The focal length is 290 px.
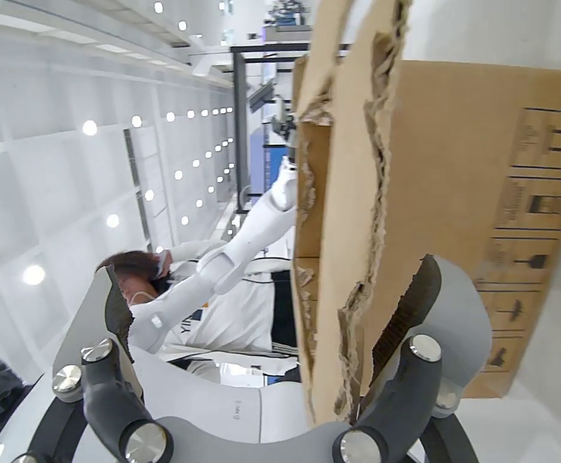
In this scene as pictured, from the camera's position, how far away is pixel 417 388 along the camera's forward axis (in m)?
0.066

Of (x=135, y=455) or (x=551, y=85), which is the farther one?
(x=551, y=85)

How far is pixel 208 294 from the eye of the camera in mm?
765

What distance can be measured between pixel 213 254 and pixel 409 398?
2.473 ft

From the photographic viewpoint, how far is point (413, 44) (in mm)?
431

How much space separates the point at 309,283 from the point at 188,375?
32.4 cm

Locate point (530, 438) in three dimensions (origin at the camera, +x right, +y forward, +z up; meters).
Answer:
(0.183, 0.194, -0.150)

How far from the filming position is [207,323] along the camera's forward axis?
0.922 meters

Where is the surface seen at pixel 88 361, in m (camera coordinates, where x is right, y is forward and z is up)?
(-0.052, 0.071, -0.035)

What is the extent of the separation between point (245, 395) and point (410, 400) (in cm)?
52.3

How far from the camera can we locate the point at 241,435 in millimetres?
431

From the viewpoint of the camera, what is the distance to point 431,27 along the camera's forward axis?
374 millimetres

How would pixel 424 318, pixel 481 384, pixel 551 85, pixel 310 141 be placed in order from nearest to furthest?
pixel 424 318 < pixel 551 85 < pixel 481 384 < pixel 310 141

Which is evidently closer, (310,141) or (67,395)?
(67,395)

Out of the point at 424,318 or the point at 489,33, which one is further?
the point at 489,33

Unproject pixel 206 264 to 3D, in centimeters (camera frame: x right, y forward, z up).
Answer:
(-20.9, 77.6, -9.4)

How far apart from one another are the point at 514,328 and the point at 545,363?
0.029m

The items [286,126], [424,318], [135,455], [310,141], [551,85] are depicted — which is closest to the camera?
[135,455]

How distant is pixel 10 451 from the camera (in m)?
0.357

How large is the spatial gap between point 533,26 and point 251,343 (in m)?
0.901

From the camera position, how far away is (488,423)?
24.1 cm

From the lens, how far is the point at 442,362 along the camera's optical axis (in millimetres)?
77

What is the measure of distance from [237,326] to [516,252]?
2.767 feet
